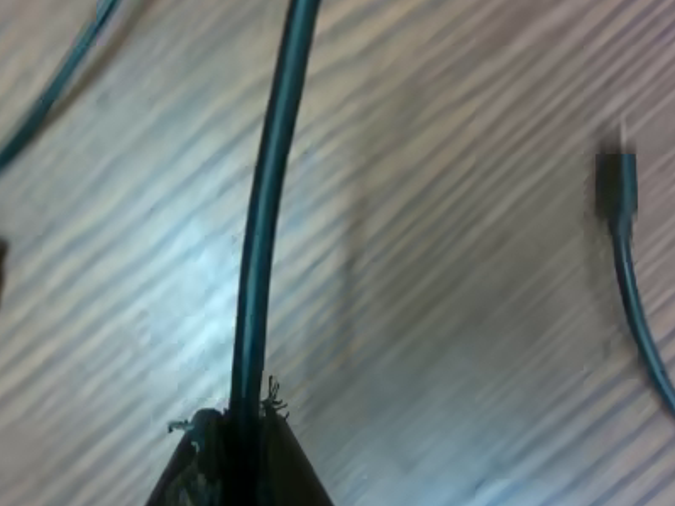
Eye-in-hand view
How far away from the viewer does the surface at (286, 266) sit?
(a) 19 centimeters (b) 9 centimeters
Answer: a
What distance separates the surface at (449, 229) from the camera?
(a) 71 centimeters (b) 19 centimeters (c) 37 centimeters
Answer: b
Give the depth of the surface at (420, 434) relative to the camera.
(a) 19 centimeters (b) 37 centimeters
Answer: a
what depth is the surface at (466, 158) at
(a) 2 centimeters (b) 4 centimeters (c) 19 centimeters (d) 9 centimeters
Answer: c
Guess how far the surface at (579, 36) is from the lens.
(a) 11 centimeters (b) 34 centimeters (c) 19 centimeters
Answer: c
